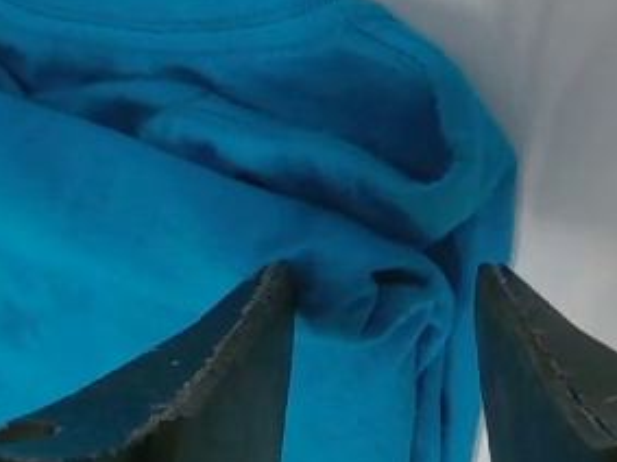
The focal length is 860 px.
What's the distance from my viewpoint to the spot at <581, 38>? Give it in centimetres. The spot at <581, 38> sits about 15.7cm away.
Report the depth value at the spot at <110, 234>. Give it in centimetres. The camera is 22.5cm from the spot at <110, 234>.
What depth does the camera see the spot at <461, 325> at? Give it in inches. Close to 7.6in.
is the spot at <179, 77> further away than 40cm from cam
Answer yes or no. No
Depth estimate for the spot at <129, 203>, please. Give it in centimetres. I'd estimate 22.4cm.
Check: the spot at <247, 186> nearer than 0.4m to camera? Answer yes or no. Yes
